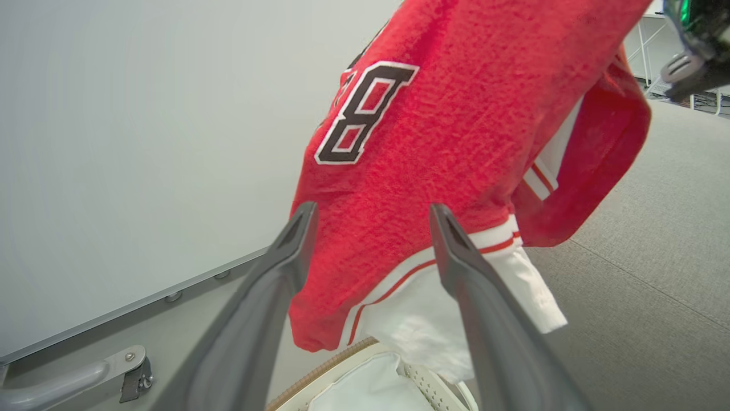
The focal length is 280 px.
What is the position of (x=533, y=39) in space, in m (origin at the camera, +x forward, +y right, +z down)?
(0.121, 0.073, -0.069)

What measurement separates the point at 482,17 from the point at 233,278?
75.5cm

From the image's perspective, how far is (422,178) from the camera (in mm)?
150

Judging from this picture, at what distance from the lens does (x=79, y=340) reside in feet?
1.775

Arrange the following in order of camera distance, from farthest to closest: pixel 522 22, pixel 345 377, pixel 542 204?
1. pixel 345 377
2. pixel 542 204
3. pixel 522 22

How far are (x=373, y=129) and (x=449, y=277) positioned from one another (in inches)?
3.54

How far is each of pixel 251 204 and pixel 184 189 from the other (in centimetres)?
13.5

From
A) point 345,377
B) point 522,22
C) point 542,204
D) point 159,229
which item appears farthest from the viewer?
point 159,229

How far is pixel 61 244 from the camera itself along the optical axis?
424mm

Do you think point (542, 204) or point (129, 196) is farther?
point (129, 196)

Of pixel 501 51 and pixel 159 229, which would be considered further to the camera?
pixel 159 229

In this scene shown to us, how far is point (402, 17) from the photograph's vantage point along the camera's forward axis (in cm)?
13.1

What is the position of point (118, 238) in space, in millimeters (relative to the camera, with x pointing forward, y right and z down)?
(476, -447, 79)

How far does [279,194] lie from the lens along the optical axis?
64.8 centimetres

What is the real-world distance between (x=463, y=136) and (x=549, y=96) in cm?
4.2

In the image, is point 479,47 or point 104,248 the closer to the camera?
point 479,47

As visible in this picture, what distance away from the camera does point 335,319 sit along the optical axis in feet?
0.602

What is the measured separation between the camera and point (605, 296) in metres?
0.338

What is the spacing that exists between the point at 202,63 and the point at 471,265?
0.527 meters

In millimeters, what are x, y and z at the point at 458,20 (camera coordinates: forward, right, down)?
(127, 42, -81)

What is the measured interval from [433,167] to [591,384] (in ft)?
1.445

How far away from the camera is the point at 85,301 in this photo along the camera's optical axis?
0.484m

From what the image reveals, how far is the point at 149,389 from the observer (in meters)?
0.478
